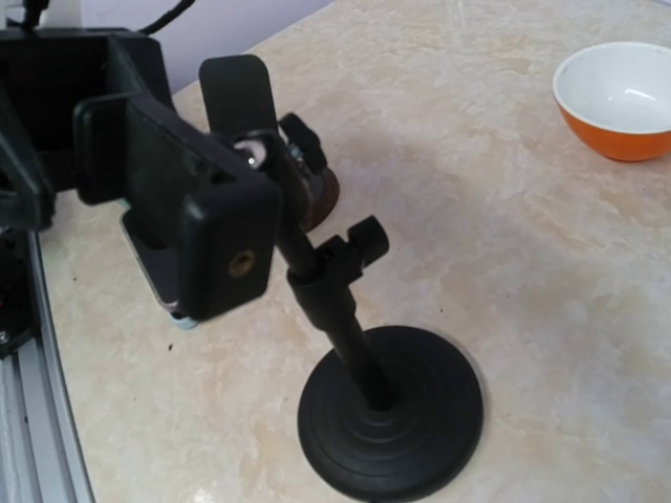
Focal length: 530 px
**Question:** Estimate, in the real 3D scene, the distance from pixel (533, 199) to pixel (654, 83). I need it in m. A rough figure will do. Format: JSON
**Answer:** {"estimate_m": 0.14}

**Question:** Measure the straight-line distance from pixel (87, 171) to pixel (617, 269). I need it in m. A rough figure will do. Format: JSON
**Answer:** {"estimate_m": 0.32}

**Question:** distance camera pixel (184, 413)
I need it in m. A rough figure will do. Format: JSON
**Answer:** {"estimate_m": 0.36}

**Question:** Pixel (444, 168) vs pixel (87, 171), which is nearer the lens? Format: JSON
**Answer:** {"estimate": "pixel (87, 171)"}

